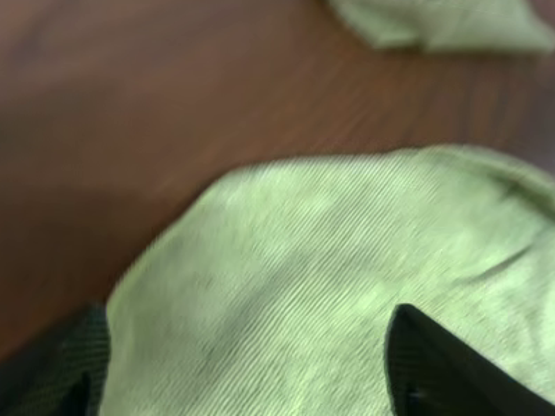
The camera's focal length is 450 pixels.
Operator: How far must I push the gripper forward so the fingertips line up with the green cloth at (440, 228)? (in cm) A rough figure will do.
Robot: 14 cm
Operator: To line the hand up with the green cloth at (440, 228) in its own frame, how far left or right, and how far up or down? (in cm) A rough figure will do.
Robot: Right 11 cm; down 7 cm
